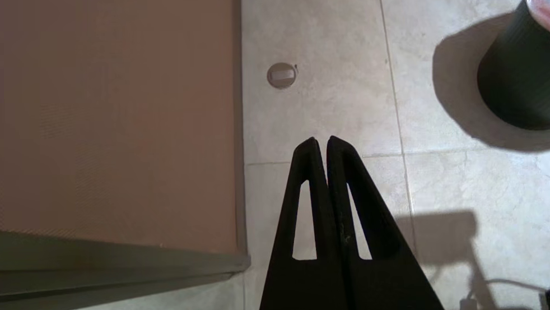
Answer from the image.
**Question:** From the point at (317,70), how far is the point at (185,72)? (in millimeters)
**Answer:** 375 millimeters.

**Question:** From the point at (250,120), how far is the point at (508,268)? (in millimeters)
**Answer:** 533 millimeters.

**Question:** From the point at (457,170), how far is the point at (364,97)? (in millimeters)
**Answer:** 220 millimeters.

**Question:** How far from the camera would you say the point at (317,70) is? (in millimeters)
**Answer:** 743 millimeters.

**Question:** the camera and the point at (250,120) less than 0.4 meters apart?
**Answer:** No.

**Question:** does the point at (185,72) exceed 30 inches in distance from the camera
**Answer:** No.

